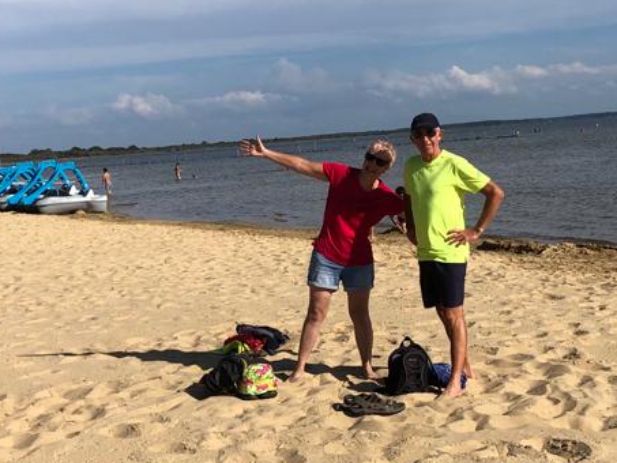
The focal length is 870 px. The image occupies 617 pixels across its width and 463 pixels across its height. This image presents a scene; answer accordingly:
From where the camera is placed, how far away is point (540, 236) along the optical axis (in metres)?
16.8

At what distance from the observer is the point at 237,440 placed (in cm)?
454

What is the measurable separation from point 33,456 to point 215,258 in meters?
8.18

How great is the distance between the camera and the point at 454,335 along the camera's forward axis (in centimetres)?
507

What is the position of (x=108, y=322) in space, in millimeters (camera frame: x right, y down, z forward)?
(-1820, 826, 7931)

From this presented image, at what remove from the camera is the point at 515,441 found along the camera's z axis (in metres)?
4.28

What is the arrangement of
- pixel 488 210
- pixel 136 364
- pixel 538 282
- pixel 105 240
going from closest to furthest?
pixel 488 210
pixel 136 364
pixel 538 282
pixel 105 240

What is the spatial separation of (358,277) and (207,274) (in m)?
5.64

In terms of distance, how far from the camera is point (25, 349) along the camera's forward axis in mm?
6917

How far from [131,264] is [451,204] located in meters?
7.64

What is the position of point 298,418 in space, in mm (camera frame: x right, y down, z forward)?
(-53, 1043, 4846)

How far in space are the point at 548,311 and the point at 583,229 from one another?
10551mm

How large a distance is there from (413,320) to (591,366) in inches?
86.9

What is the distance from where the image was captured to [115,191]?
48.5 m

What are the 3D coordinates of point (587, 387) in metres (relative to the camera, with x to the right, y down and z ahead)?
(1.66, 0.93, 5.16)

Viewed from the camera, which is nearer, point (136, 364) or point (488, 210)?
point (488, 210)

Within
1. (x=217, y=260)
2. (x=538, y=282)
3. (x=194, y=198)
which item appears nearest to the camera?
(x=538, y=282)

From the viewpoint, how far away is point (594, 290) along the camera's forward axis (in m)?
9.01

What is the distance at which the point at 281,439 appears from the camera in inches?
178

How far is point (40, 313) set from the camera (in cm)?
845

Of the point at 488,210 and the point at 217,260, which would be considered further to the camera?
the point at 217,260

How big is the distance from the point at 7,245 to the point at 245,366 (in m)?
10.9
